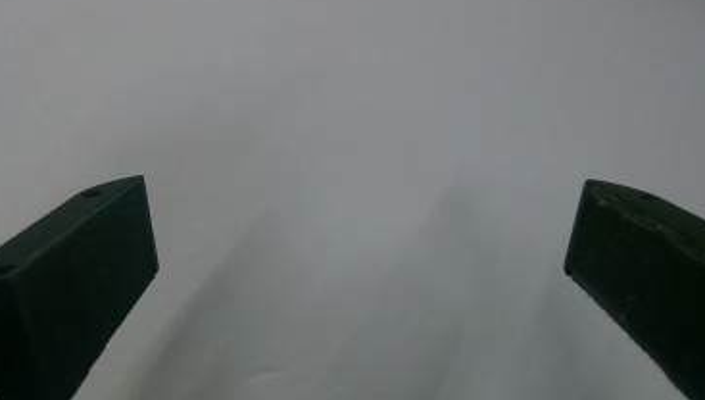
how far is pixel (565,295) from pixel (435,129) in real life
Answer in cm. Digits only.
7.0
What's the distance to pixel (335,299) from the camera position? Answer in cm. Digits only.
12.2
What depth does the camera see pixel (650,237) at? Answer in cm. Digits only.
7.1
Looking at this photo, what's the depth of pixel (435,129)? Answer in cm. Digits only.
15.5
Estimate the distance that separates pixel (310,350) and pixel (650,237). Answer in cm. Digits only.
8.3
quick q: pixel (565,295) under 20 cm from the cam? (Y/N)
Y
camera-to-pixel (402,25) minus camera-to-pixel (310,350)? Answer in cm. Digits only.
6.4
